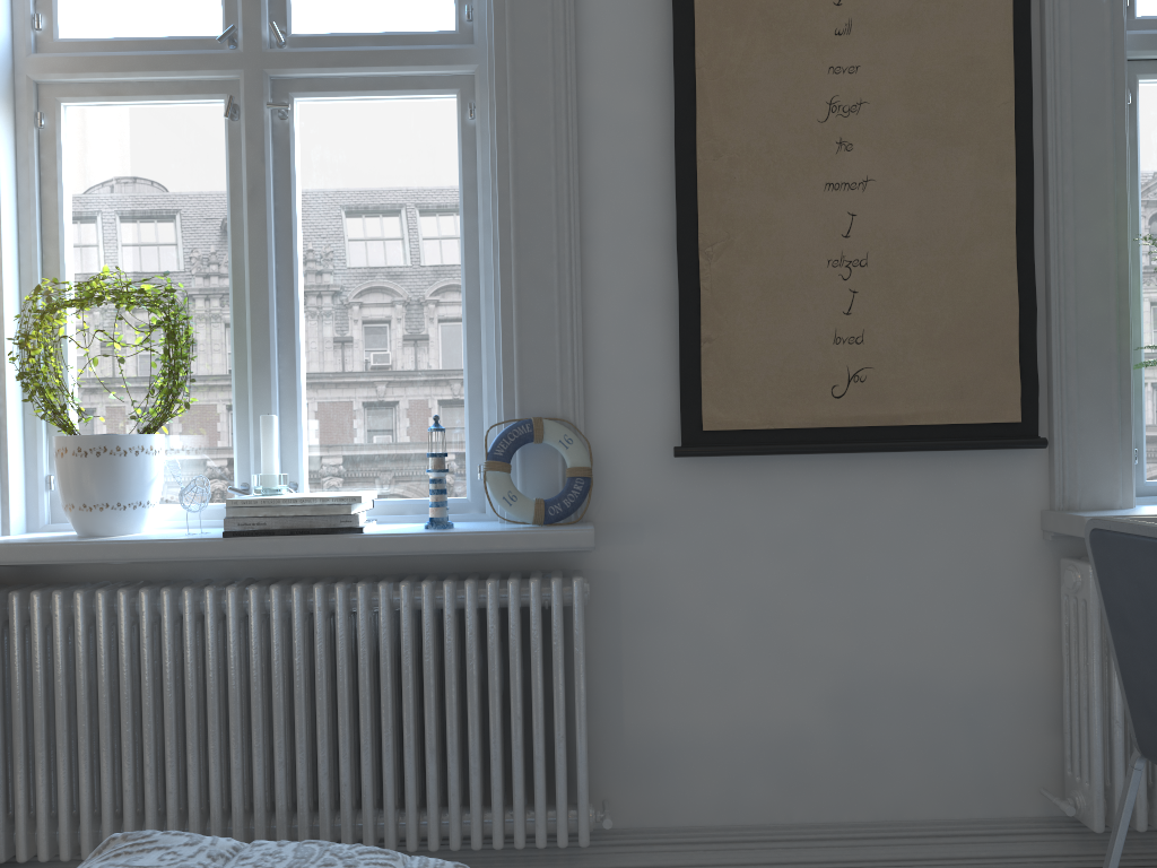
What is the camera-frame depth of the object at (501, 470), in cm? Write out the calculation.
Opposite edges: (481, 472), (592, 472)
Actual span parallel to the image plane ≈ 23.1 cm
Span in the image = 592 − 481 = 111 px
Focal length ≈ 1000 px
Depth = focal length × actual span ÷ span in the image = 1000 × 23.1 ÷ 111 = 208.1 cm
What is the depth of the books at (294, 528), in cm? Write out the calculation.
Opposite edges: (223, 527), (360, 524)
Actual span parallel to the image plane ≈ 28.6 cm
Span in the image = √((360 − 223)² + (527 − 524)²) = 137 px
Depth = focal length × actual span ÷ span in the image = 1000 × 28.6 ÷ 137 = 208.8 cm
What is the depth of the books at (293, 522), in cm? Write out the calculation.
Opposite edges: (223, 524), (363, 523)
Actual span parallel to the image plane ≈ 29.3 cm
Span in the image = √((363 − 223)² + (524 − 523)²) = 140 px
Depth = focal length × actual span ÷ span in the image = 1000 × 29.3 ÷ 140 = 209.3 cm
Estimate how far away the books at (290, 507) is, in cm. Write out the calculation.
Opposite edges: (225, 508), (372, 503)
Actual span parallel to the image plane ≈ 30.7 cm
Span in the image = √((372 − 225)² + (508 − 503)²) = 147 px
Depth = focal length × actual span ÷ span in the image = 1000 × 30.7 ÷ 147 = 208.8 cm
